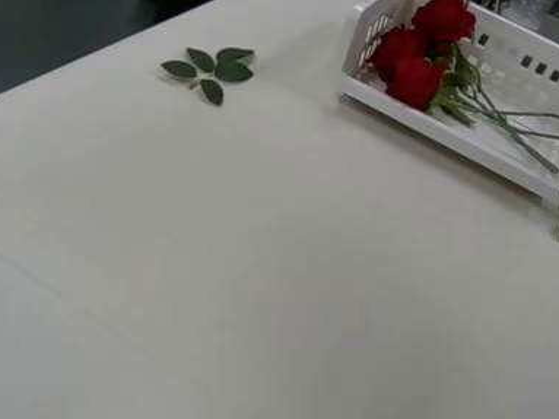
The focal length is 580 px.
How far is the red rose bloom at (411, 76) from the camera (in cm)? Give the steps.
Real span ≈ 6.4 cm
Edge pixels: (395, 70), (438, 88)
Span in the image = √((438 - 395)² + (88 - 70)²) = 47 px
Depth = focal length · real span / span in the image = 580 · 6.4 / 47 = 79.0 cm
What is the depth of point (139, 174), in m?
0.576
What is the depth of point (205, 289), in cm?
49.9
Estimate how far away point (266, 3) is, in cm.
94.2
